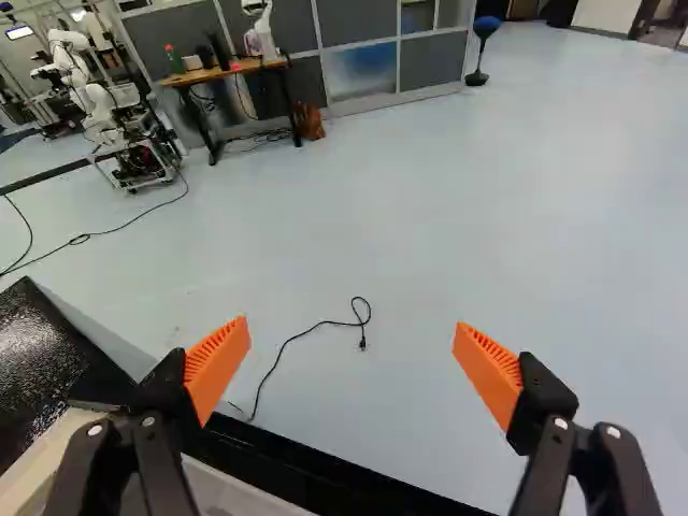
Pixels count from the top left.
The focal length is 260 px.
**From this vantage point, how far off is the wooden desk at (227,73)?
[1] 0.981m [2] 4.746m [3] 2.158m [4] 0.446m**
3

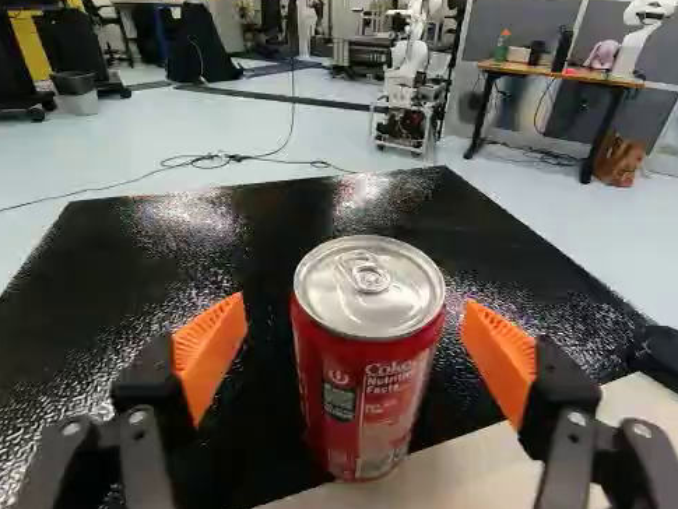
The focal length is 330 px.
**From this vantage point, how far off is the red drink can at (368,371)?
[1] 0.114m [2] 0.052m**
1

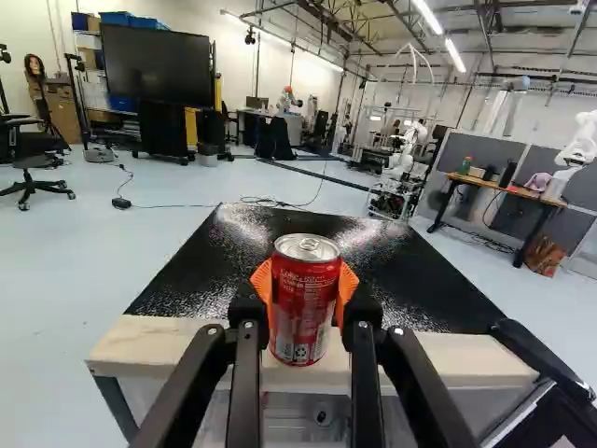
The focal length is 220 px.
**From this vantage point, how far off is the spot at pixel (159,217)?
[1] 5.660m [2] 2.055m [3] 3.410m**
2

